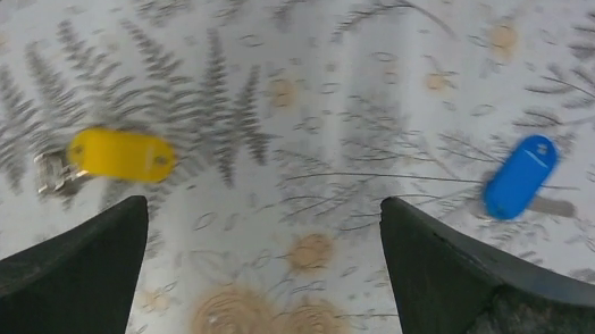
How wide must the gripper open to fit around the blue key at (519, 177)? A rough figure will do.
Best guess: 0.02 meters.
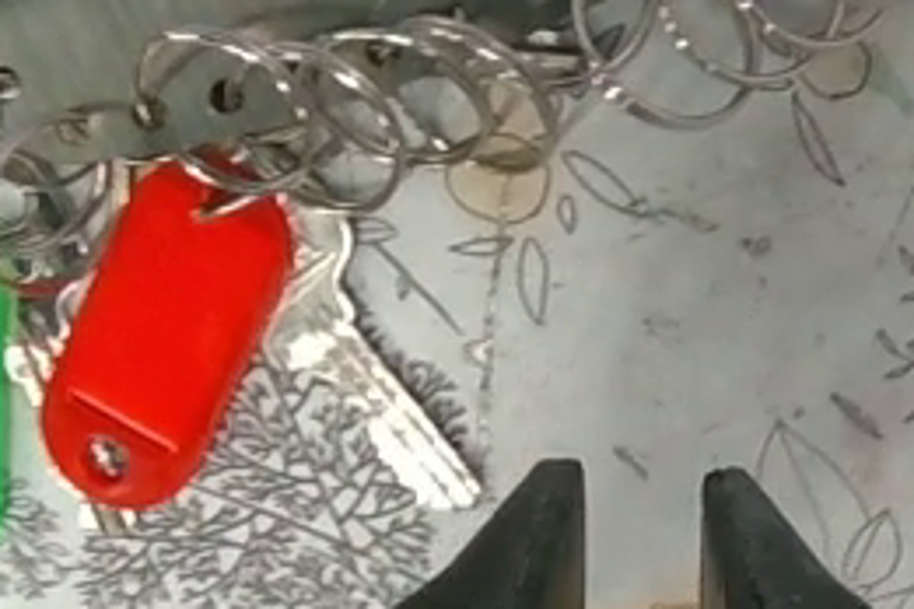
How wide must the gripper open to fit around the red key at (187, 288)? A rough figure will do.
Best guess: 0.02 meters.
